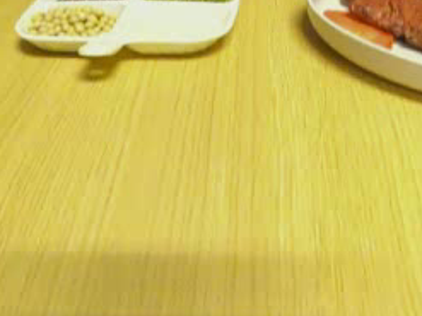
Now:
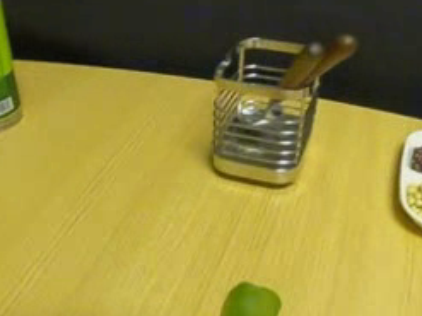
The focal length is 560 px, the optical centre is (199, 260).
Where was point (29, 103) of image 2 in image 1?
out of view
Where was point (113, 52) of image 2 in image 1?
out of view
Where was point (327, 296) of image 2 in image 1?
out of view
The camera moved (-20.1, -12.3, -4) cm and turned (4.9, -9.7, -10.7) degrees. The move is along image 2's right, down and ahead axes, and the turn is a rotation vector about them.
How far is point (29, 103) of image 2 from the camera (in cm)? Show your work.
Same point in image 1: out of view, so can't triangulate
Estimated depth ≈ 60.2 cm
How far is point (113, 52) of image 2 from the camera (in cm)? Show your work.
Same point in image 1: out of view, so can't triangulate
Estimated depth ≈ 66.8 cm
